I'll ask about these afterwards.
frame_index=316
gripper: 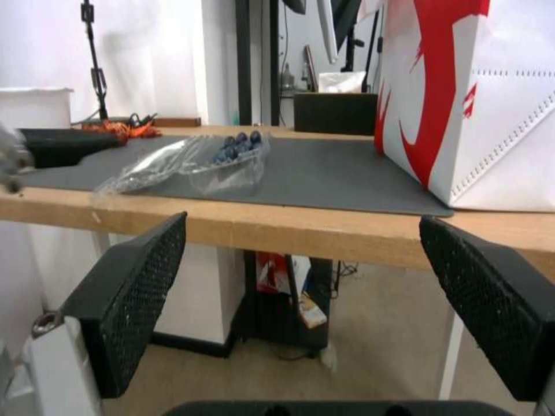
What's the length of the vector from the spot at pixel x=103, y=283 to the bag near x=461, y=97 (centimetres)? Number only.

29.6

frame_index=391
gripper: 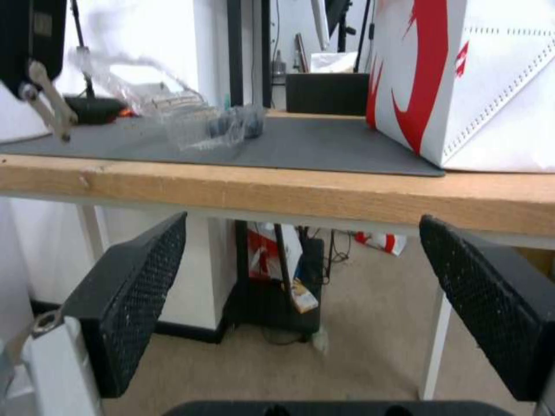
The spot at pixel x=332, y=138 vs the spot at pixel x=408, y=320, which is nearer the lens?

spot at pixel x=332, y=138

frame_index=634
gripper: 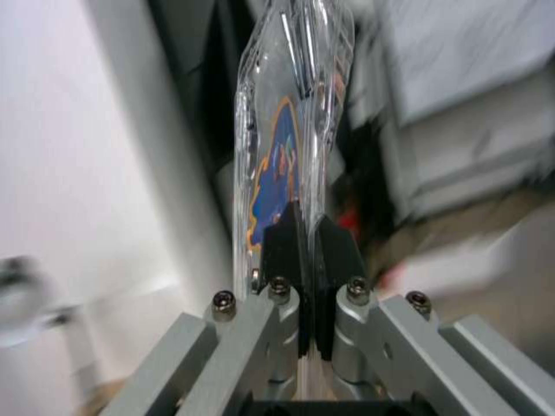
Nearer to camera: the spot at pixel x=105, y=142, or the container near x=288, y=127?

container near x=288, y=127

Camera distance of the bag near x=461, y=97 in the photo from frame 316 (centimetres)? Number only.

25.7

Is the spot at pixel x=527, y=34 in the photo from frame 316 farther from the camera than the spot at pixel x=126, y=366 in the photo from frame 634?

No.

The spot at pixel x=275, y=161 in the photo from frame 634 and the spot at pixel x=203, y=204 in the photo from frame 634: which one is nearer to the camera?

spot at pixel x=275, y=161 in the photo from frame 634

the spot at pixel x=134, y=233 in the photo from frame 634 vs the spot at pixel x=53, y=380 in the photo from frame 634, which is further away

spot at pixel x=53, y=380 in the photo from frame 634

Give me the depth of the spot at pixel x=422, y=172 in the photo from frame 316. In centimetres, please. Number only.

32.9

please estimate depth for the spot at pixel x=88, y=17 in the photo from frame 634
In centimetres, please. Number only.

64.1

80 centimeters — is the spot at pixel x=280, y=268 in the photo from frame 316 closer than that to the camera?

No.

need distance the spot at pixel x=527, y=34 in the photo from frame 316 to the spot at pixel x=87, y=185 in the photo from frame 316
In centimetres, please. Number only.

48.8

